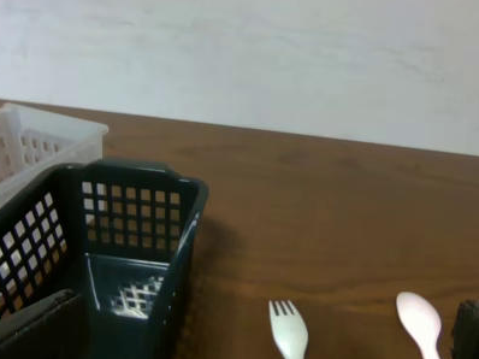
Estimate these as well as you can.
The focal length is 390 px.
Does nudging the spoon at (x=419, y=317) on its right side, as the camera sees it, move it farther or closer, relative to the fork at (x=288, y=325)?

closer

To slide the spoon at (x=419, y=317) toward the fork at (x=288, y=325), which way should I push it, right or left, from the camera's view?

left

